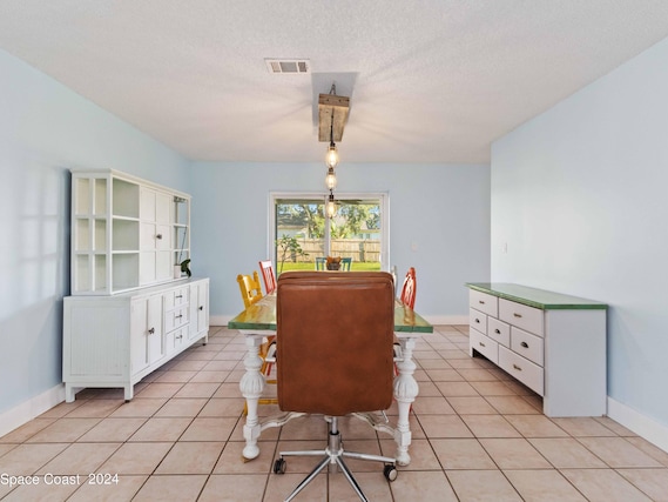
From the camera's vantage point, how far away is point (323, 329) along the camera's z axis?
1413mm

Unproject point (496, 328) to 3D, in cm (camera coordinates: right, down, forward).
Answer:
(150, 72, 312)

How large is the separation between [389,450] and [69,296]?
8.48 ft

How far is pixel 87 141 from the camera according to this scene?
2.86 meters

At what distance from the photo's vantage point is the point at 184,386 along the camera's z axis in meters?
2.89

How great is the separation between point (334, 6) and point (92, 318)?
107 inches

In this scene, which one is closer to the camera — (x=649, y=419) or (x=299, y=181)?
(x=649, y=419)

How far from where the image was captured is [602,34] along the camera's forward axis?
199 centimetres

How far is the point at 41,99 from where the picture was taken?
2.40 m

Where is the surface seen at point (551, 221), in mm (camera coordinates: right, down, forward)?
(1968, -266, 3057)

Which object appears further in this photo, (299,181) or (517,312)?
(299,181)

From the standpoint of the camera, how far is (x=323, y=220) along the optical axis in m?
5.28

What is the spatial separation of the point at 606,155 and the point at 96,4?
3.37m

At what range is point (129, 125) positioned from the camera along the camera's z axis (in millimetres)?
3457

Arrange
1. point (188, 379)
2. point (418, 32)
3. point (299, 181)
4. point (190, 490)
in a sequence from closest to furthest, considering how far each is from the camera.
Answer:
point (190, 490)
point (418, 32)
point (188, 379)
point (299, 181)

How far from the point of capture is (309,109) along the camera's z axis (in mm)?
3032

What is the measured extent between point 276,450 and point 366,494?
61 cm

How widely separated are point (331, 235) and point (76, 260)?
11.0ft

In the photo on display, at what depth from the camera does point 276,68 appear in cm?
233

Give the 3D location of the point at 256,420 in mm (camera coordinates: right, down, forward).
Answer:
(-449, 976, 1914)

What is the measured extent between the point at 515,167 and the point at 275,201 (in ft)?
10.8

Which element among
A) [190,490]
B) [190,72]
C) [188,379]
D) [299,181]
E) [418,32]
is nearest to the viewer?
[190,490]

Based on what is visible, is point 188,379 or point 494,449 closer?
point 494,449
